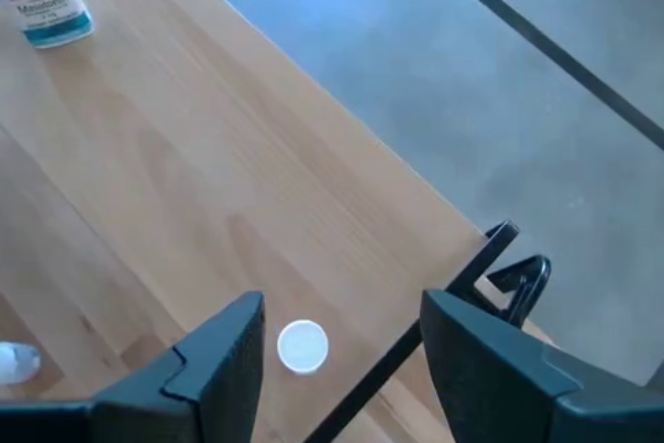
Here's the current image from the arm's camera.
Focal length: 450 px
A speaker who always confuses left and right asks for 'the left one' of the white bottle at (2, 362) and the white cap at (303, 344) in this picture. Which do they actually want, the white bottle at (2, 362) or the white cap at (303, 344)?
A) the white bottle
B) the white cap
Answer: B)
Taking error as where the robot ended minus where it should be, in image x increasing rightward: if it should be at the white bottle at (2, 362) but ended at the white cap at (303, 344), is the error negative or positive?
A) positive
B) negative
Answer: A)
